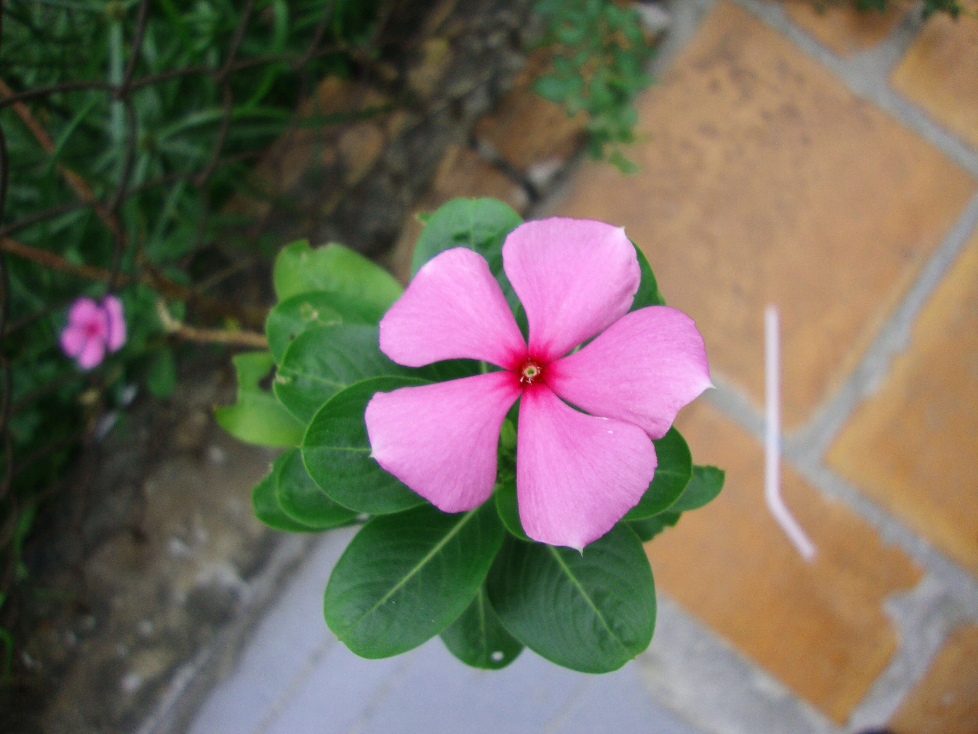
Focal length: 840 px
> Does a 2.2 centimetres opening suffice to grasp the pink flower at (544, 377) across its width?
Nope
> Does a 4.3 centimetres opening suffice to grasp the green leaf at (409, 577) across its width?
Yep
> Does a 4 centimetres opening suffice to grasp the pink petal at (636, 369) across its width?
Yep
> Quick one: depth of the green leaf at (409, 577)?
Depth: 12.7 centimetres.
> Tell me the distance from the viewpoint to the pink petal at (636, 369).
Roughly 10.6 centimetres from the viewpoint.
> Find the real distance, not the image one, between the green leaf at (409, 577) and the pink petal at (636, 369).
~4.9 centimetres
